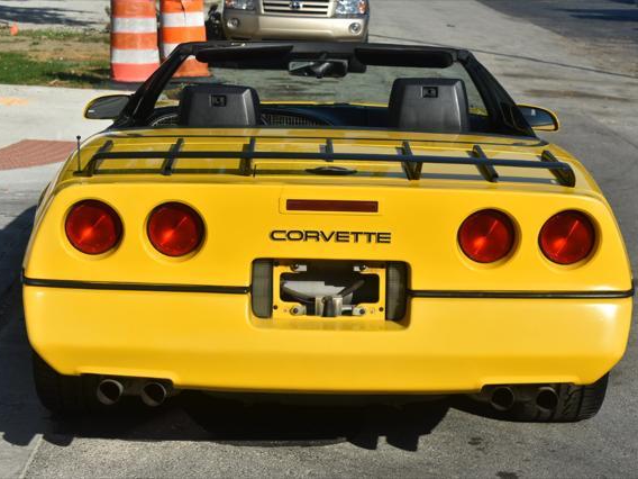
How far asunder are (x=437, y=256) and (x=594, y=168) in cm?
752

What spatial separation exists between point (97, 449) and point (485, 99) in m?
2.39

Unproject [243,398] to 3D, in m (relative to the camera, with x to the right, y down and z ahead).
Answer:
(-0.26, 0.54, 4.06)

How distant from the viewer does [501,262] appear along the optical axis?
3892mm

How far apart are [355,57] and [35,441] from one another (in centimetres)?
219

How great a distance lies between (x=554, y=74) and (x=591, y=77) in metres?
0.61

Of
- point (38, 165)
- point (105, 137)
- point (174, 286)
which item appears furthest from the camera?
point (38, 165)

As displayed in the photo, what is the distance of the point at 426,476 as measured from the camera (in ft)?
14.2

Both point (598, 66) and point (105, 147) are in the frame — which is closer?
point (105, 147)

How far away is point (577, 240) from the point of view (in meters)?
3.93

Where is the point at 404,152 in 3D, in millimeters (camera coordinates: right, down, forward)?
(308, -312, 4313)

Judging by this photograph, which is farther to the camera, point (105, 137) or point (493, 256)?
point (105, 137)

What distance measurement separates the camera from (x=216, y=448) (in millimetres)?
4525

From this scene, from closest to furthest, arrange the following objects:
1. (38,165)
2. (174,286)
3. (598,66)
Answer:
(174,286) → (38,165) → (598,66)

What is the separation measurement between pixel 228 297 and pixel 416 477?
41.2 inches

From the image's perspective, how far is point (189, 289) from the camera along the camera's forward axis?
12.6 feet

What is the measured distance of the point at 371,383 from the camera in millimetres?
3873

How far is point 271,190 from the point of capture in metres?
3.84

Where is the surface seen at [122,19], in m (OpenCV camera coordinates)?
(-2.29, -2.56, 14.05)

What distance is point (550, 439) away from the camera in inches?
186

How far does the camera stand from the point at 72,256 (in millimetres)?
3854

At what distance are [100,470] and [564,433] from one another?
6.00ft

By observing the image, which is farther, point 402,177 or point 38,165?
point 38,165
